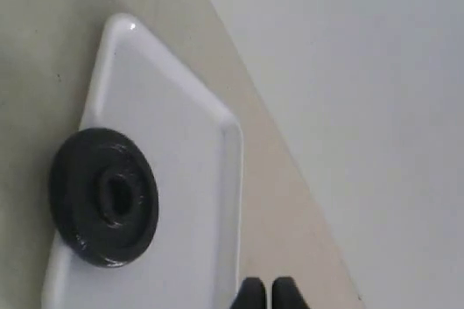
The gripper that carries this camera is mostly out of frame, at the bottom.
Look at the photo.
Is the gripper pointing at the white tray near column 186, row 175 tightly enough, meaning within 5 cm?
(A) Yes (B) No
B
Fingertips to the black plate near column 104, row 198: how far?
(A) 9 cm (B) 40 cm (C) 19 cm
C
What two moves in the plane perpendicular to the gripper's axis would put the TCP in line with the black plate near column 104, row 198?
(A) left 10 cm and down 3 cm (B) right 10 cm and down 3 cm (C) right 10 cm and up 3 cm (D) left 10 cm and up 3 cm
A
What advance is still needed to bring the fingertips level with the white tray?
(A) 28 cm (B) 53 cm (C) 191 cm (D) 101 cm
A
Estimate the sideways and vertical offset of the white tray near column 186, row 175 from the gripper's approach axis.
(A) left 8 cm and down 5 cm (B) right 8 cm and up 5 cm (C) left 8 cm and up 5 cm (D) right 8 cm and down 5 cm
A
